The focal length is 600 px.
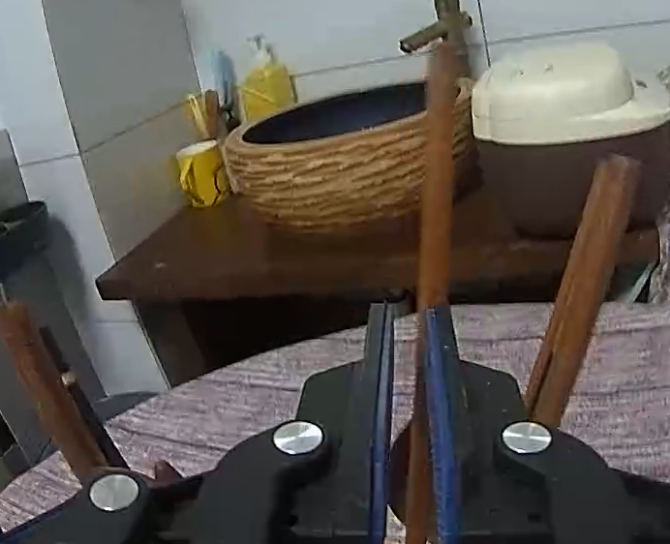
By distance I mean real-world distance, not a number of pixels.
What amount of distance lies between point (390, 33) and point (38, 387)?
1000 mm

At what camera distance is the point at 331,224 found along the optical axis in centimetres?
77.8

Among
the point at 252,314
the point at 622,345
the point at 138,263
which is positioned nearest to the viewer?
the point at 622,345

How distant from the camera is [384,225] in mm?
780

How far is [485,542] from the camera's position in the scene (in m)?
0.068

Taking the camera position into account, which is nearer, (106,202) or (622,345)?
(622,345)

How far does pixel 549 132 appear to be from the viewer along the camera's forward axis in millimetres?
568

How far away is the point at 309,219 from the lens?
30.94 inches

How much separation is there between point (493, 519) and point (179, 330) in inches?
34.79

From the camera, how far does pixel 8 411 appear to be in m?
0.876

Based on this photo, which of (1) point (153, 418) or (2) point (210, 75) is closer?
(1) point (153, 418)

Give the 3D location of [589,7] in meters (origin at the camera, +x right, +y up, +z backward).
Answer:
(0.451, 0.464, -0.914)

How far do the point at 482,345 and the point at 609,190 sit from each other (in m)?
0.388

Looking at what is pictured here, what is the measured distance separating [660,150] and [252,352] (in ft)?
2.473

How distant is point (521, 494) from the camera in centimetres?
7.4

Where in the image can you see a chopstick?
(440,175)

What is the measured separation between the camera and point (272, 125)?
969 millimetres

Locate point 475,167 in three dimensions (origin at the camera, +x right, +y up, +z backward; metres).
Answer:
(0.200, 0.147, -0.821)
